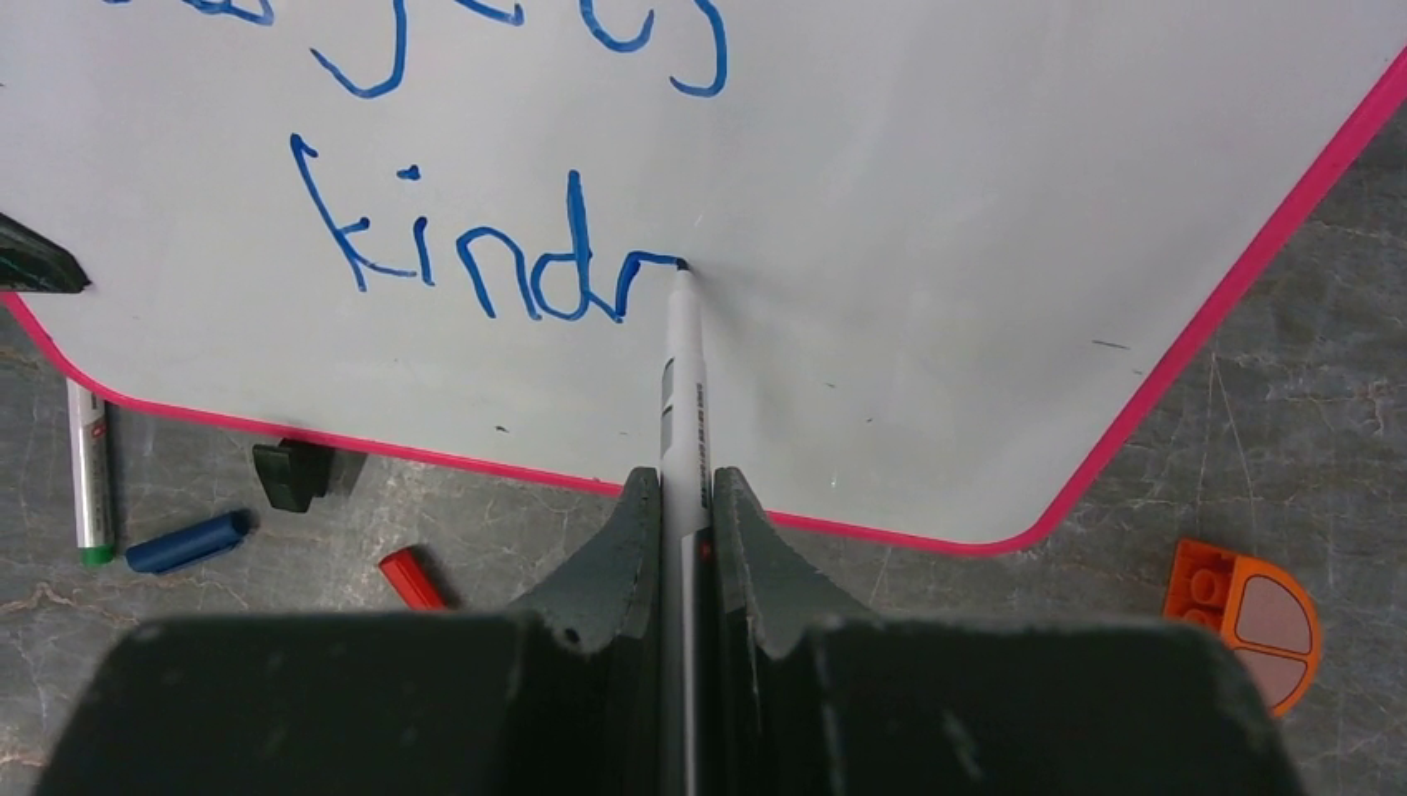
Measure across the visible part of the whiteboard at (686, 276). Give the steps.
Real size ≈ 31.7 cm
Edges: (90, 276), (1250, 276)
Size in the image = 1250 - 90 = 1160 px
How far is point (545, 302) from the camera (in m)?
0.199
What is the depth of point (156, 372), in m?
0.245
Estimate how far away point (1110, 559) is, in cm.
28.9
